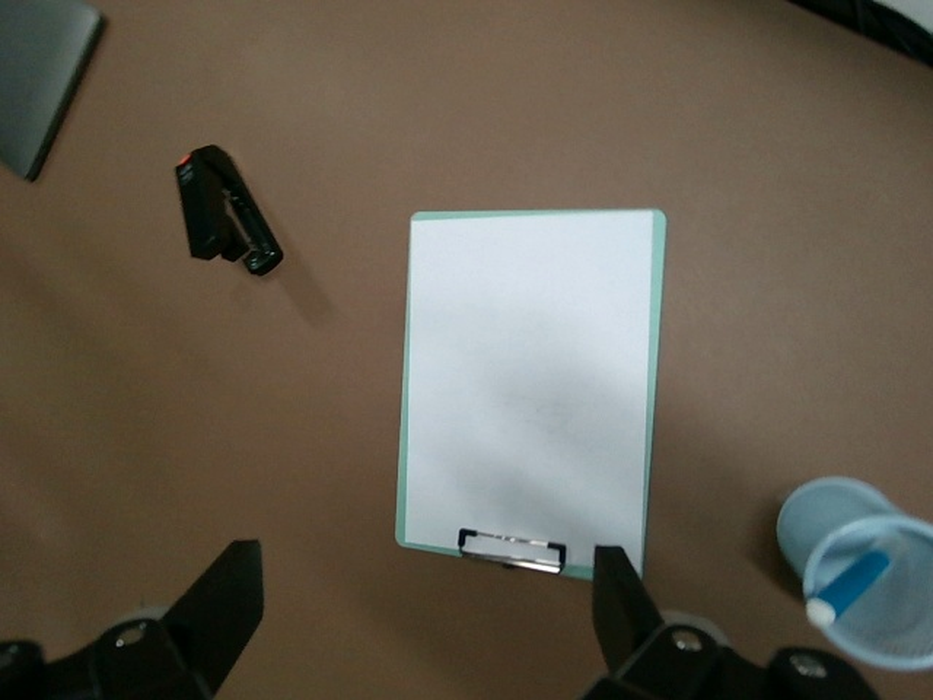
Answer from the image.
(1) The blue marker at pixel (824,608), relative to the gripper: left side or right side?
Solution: right
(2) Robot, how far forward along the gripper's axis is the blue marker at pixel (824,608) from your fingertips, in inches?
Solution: 5.8in
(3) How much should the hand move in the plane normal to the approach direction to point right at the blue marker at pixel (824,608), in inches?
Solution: right 8.6in; down 4.2in
